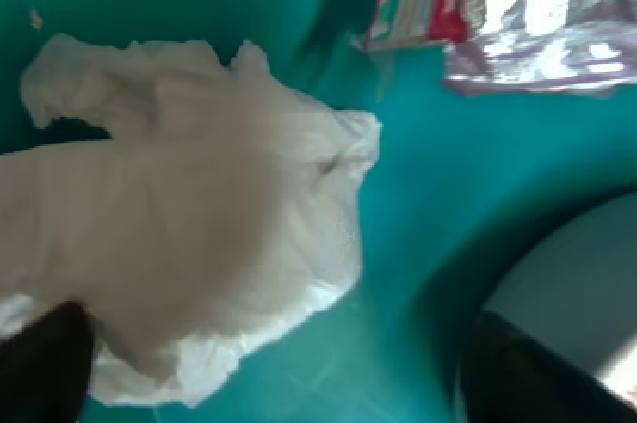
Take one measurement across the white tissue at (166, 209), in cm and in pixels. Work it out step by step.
Real size ≈ 5.5 cm
Endpoints: (96, 327), (261, 51)
Size in the image = √((261 − 96)² + (327 − 51)²) = 322 px
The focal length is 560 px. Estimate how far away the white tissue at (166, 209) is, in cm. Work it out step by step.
Distance = focal length × real size / size in the image = 560 × 5.5 / 322 = 9.6 cm
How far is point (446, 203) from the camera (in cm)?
12.9
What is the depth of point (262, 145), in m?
0.092
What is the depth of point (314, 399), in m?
0.140
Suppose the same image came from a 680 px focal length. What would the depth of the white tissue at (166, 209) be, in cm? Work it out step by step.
Distance = focal length × real size / size in the image = 680 × 5.5 / 322 = 11.6 cm
